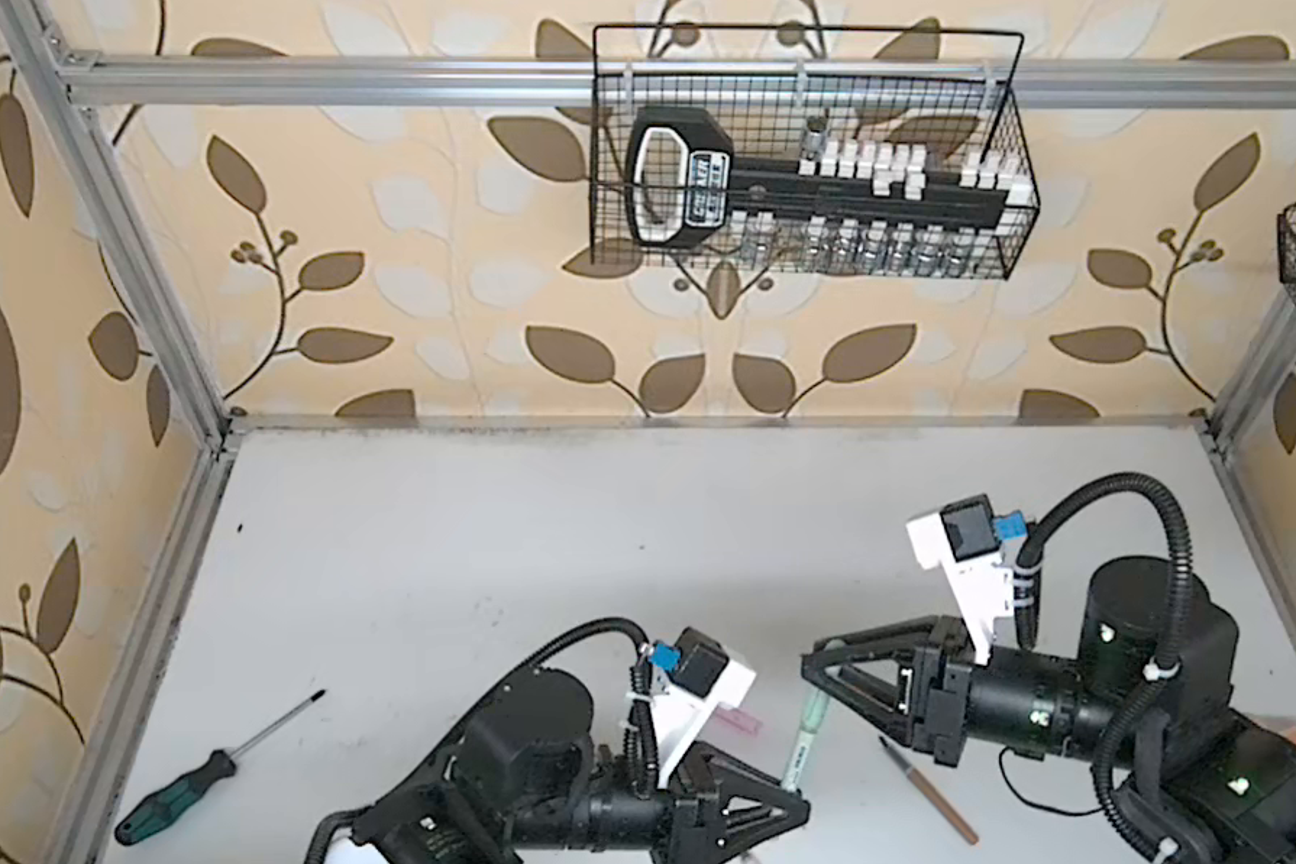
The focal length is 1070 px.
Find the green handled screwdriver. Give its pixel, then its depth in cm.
(187, 792), 92.0 cm
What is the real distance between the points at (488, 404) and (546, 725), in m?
0.729
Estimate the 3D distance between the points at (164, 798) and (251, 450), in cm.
44.4
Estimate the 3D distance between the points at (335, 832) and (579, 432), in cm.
70.8
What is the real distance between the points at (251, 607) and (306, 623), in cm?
6.4
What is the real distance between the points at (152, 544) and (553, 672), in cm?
75.8
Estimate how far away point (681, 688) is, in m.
0.638
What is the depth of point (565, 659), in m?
0.720
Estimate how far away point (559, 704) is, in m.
0.591
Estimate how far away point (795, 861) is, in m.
0.899
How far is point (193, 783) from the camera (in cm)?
93.2
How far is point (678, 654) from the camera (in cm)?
64.2
